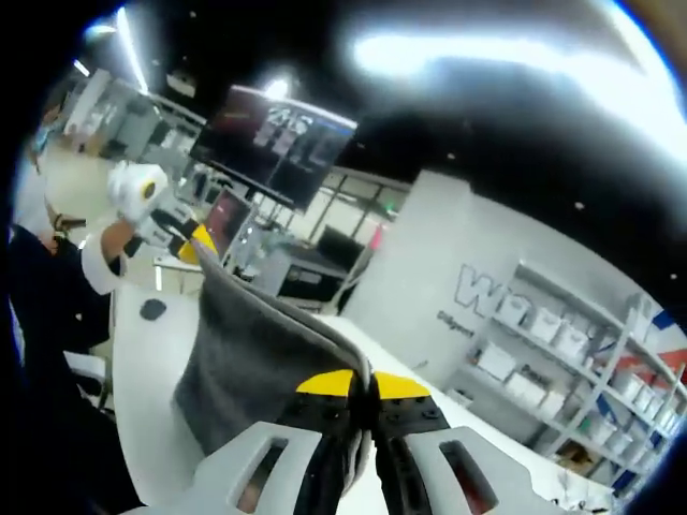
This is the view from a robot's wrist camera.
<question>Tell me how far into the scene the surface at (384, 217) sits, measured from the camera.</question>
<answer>approx. 385.5 cm</answer>
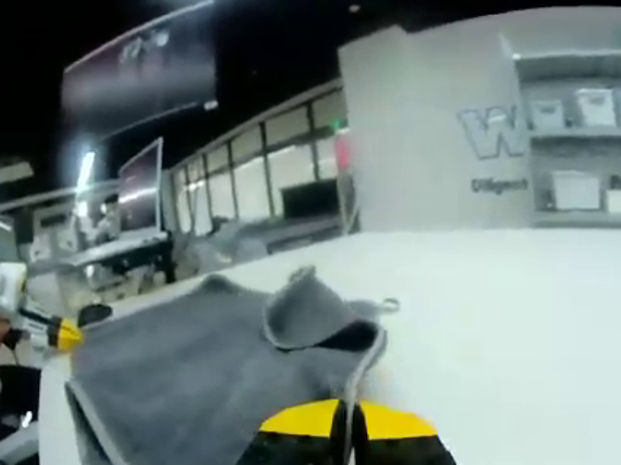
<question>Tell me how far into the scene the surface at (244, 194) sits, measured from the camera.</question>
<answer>approx. 494.1 cm</answer>
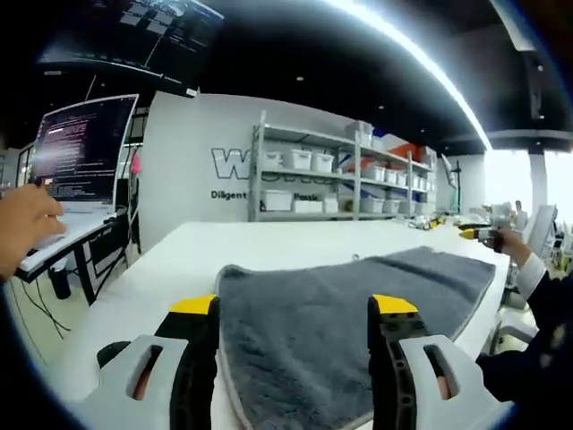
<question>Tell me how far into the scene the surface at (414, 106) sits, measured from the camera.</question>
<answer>approx. 254.3 cm</answer>
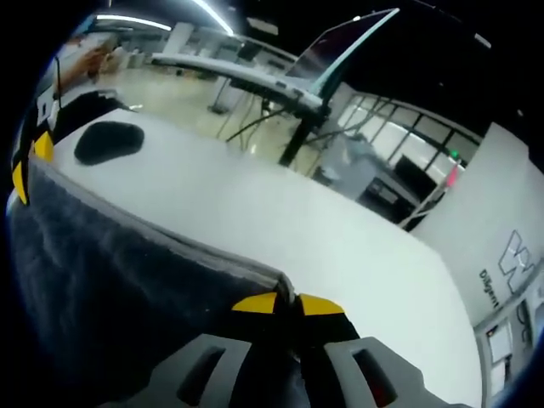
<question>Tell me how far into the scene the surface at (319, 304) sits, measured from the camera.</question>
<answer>approx. 8.7 cm</answer>
